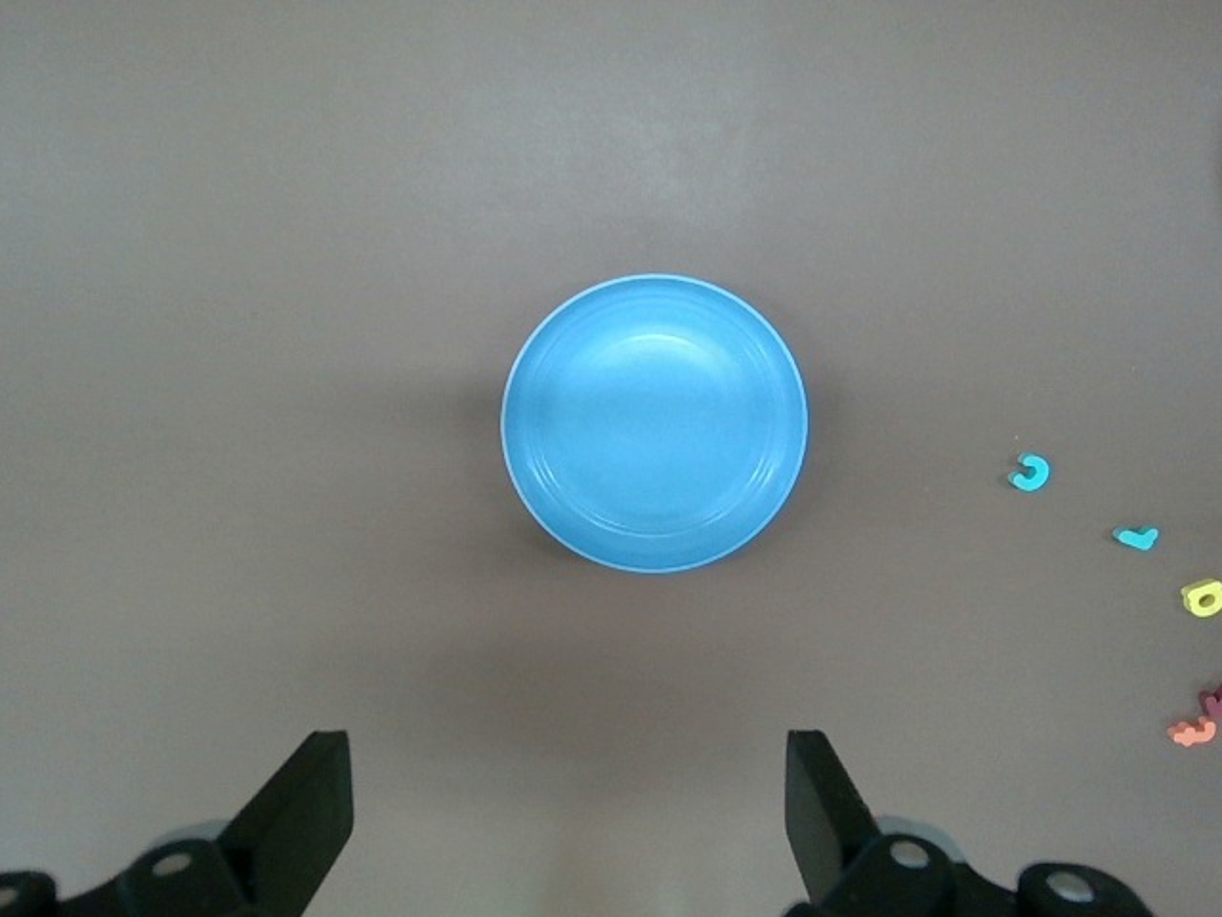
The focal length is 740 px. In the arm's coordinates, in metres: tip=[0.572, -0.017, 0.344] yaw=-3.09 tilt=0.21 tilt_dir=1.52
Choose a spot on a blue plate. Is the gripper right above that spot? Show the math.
Blue plate: at (655, 405)
Spot straight below the gripper: (612, 407)
Gap right in the image ≈ 0.028 m
Gap up in the image ≈ 0.001 m
Image right, in the arm's axes = (cos(yaw), sin(yaw)) = (cos(-3.09), sin(-3.09)) = (-0.999, -0.052)
Image up, in the arm's axes = (-sin(yaw), cos(yaw)) = (0.052, -0.999)
Move = gap right · image right + gap up · image up = 0.028 · (-0.999, -0.052) + 0.001 · (0.052, -0.999) = (-0.028, -0.002) m
Target = tip + move = (0.572, -0.017) + (-0.028, -0.002) = (0.544, -0.019) m
Length of the move = √((-0.028)² + (-0.002)²) = 0.028 m
Lined up (within 0.02 m)? 0.028 ≥ 0.02, so no
